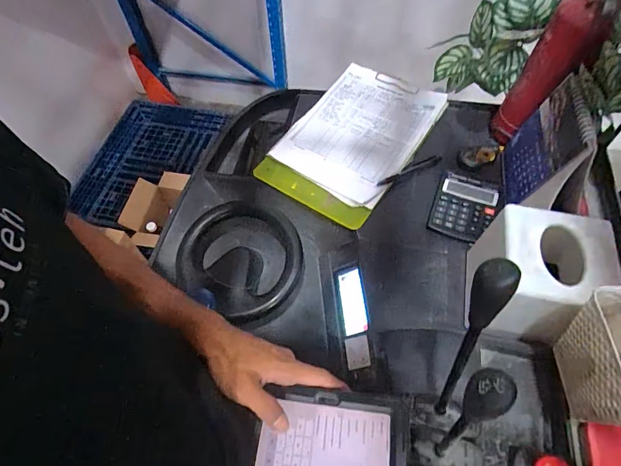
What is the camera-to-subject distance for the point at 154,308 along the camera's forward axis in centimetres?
40.0

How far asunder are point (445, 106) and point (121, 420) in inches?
28.70

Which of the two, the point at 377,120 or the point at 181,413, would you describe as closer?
the point at 181,413

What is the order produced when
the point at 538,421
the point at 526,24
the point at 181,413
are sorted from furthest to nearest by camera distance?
the point at 526,24 > the point at 538,421 > the point at 181,413

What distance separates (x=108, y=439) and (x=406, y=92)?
0.755 meters

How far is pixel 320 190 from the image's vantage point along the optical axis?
0.668 metres

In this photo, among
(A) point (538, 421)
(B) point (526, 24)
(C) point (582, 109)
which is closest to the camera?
(A) point (538, 421)

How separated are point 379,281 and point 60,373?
415 mm

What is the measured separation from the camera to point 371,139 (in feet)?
2.367

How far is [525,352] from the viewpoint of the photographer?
0.483 m

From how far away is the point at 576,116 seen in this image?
49.8 cm

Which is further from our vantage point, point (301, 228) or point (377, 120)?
point (377, 120)

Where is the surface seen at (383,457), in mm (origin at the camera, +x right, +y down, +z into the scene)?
(74, 227, 380)

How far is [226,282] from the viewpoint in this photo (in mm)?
597

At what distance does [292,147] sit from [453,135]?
325 millimetres

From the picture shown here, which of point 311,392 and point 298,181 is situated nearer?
point 311,392

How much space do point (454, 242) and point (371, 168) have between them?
19.3cm

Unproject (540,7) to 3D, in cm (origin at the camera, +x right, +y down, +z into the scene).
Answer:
(35.8, -35.0, 59.3)

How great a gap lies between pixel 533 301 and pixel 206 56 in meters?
2.711

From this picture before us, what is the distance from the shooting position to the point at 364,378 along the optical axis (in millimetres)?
515

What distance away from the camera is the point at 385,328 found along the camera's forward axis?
52.2 centimetres

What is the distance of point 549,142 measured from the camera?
54.7 centimetres

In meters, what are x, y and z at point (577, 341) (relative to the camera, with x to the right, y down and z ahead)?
(0.275, 0.112, 0.392)
